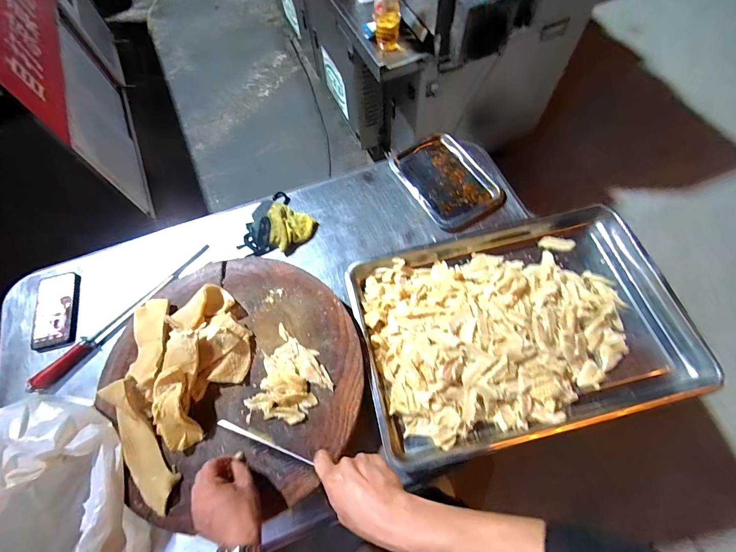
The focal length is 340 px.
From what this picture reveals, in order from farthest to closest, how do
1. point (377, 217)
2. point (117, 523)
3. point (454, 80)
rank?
point (454, 80), point (377, 217), point (117, 523)

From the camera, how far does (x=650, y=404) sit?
0.576m

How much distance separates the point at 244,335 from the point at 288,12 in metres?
2.199

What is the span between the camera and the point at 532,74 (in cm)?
139.0

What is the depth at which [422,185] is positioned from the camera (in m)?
0.839

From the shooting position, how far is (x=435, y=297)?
683mm

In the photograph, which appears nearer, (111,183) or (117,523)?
(117,523)

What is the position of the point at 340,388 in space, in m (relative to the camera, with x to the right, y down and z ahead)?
(-0.047, 0.195, 0.591)

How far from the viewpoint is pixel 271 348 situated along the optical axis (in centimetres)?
62.8

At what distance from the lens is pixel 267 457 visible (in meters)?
0.548

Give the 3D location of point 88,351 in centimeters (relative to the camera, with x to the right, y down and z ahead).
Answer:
(-58.0, 15.8, 70.7)

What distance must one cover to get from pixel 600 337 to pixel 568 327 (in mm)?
71

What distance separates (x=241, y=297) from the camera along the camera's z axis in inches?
26.46

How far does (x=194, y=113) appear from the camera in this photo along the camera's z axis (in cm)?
213.0

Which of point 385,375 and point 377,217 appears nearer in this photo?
point 385,375

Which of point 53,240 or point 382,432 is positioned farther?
point 53,240

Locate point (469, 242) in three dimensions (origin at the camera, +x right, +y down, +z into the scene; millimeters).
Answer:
(232, -77, 780)

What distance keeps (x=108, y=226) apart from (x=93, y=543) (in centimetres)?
132.9

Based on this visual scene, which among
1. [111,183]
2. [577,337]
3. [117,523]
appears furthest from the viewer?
[111,183]

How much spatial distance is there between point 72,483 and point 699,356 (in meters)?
1.153

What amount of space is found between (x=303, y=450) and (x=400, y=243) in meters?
0.464

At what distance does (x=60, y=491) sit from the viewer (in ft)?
1.986

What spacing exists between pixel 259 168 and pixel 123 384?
1.737 meters
